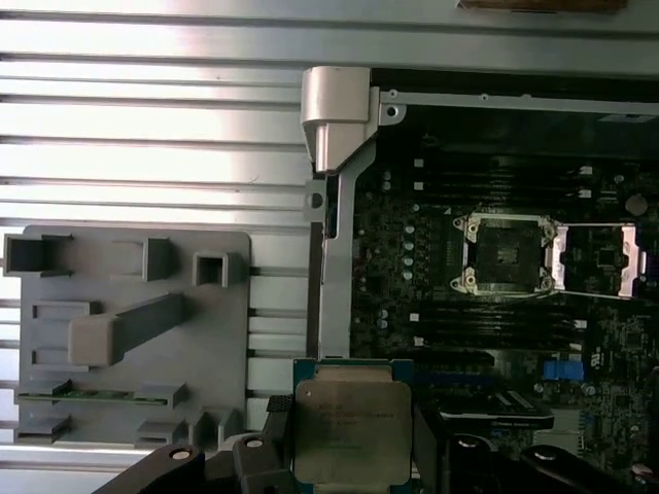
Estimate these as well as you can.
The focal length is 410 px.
3D distance between the grey tray at (221, 341) and the cpu at (345, 426) - 26.5 centimetres
camera depth of the grey tray at (221, 341) - 39.0 centimetres
larger camera distance the cpu at (345, 426) or point (263, 395) - point (263, 395)
